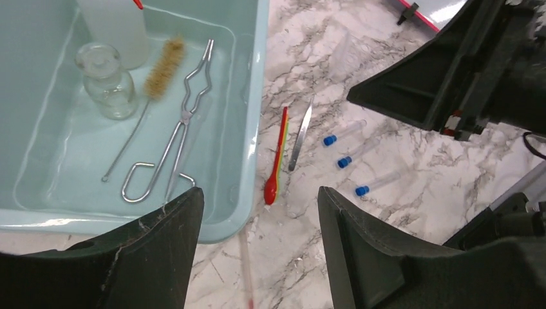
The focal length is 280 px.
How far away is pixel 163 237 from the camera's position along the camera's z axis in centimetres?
9.2

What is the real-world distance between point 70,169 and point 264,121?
236 mm

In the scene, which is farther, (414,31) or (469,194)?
(414,31)

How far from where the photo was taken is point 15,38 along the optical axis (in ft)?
0.737

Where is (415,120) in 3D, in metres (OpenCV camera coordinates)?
(0.107, -0.028, 0.213)

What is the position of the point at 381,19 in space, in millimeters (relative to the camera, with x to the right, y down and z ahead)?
(205, -268, 537)

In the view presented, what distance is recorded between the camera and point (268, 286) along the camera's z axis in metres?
0.334

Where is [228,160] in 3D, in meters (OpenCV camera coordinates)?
(-0.060, 0.004, 0.353)

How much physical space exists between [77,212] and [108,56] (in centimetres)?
16.1

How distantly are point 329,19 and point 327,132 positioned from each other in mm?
220

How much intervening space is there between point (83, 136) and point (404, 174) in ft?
1.470

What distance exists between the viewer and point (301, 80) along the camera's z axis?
435 millimetres

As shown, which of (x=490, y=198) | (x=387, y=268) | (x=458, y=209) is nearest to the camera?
(x=387, y=268)

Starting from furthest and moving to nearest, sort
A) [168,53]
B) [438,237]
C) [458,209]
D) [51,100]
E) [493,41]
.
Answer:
1. [458,209]
2. [438,237]
3. [168,53]
4. [51,100]
5. [493,41]

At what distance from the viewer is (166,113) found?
0.350 m

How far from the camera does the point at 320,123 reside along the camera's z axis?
16.64 inches

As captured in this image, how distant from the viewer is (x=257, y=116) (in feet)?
0.752

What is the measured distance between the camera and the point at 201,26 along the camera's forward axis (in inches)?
14.25

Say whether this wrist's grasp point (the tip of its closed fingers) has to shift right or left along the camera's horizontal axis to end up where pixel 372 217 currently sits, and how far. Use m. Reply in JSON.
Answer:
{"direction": "right", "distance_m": 0.042}

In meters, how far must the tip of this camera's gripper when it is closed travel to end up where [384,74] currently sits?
0.153

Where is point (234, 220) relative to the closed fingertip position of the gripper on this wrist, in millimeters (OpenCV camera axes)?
(-22, 26, 50)

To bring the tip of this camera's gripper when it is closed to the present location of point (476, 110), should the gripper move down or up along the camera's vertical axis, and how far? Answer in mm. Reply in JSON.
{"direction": "up", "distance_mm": 50}

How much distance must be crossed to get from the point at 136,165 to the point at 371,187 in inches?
12.66

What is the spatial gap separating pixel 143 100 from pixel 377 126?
35.0cm

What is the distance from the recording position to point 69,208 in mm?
288

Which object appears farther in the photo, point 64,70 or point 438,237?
point 438,237

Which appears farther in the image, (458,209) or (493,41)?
(458,209)
